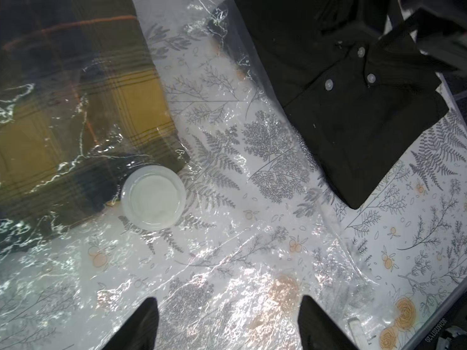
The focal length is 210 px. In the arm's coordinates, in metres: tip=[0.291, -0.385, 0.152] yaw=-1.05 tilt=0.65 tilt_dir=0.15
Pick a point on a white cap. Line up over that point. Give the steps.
White cap: pixel (154, 193)
Where the gripper would land: (191, 256)
Offset right in the image ≈ -0.037 m
Offset up in the image ≈ 0.055 m
Image right, in the arm's axes = (cos(yaw), sin(yaw)) = (cos(-1.05), sin(-1.05)) = (0.498, -0.867)
Image up, in the arm's axes = (-sin(yaw), cos(yaw)) = (0.867, 0.498)
Move = offset right × image right + offset up × image up = -0.037 × (0.498, -0.867) + 0.055 × (0.867, 0.498) = (0.029, 0.059) m
Goal = tip + move = (0.291, -0.385) + (0.029, 0.059) = (0.320, -0.326) m
Distance to move = √(0.029² + 0.059²) = 0.066 m
Lined up to begin with (within 0.02 m)? 0.066 ≥ 0.02, so no
